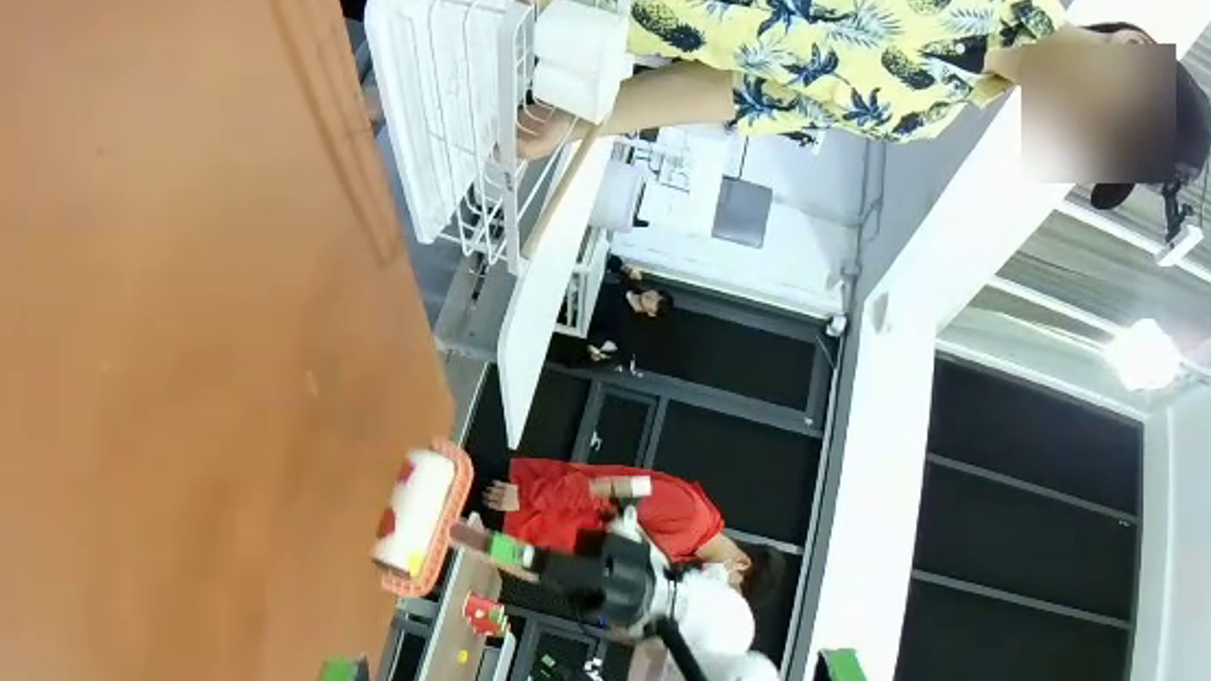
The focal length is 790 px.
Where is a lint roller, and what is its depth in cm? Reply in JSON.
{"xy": [417, 522], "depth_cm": 65.4}
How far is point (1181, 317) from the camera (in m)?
3.067
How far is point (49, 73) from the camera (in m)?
0.271
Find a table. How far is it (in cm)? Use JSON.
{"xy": [105, 354], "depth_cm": 38.3}
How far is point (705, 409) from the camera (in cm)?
389.8
